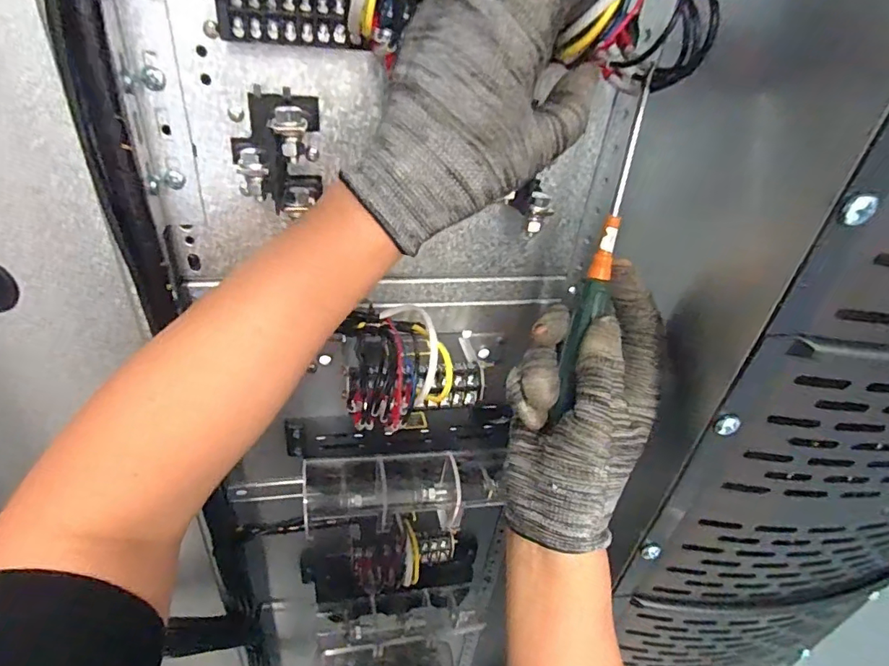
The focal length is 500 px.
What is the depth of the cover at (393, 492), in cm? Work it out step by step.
Endpoints: (302, 492), (462, 491)
Actual span ≈ 12.2 cm
Span in pixels = sqrt((462 - 302)^2 + (492 - 491)^2) = 160 px
Depth = focal length * actual span / span in pixels = 500 * 12.2 / 160 = 38.1 cm
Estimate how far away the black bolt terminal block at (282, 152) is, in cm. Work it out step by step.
Endpoints: (286, 90), (286, 217)
Actual span ≈ 7.0 cm
Span in pixels = 217 - 90 = 127 px
Depth = focal length * actual span / span in pixels = 500 * 7.0 / 127 = 27.6 cm
